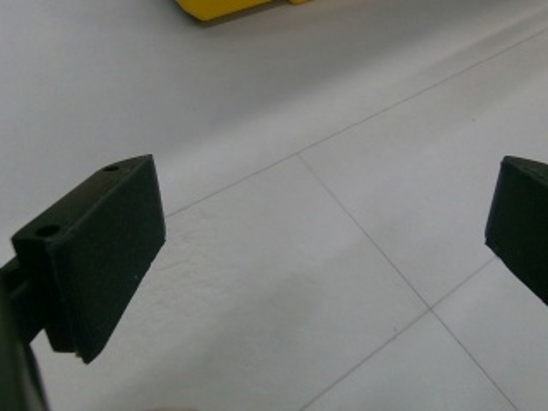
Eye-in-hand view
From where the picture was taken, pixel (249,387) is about 4.9 inches away.
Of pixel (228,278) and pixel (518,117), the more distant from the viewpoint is pixel (518,117).
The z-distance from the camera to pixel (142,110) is 7.8 inches.
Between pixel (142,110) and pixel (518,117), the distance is 8.0 inches.
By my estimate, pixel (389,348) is 5.2 inches from the camera.
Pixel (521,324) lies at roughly 5.3 inches from the camera.
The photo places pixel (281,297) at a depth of 5.6 inches.
